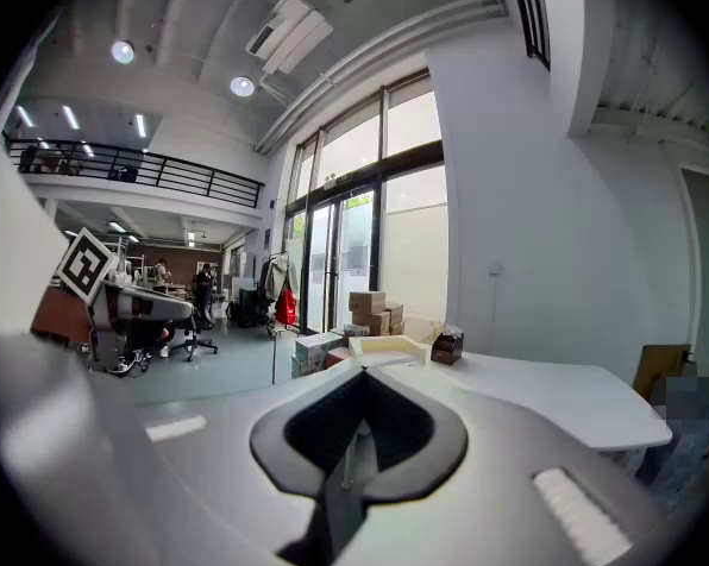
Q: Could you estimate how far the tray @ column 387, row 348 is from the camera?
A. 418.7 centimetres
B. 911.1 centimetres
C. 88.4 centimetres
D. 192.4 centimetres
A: C
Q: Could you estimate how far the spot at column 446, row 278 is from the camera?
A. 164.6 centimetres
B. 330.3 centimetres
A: A
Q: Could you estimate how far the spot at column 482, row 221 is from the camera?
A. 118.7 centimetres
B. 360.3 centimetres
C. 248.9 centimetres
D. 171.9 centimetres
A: A
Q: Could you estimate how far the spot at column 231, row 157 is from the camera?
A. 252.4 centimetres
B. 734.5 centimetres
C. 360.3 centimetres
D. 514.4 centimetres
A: C
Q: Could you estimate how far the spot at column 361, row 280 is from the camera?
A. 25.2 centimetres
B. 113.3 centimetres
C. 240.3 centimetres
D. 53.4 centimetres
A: C
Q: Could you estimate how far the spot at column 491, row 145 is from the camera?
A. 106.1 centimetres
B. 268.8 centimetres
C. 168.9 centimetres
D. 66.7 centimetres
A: A
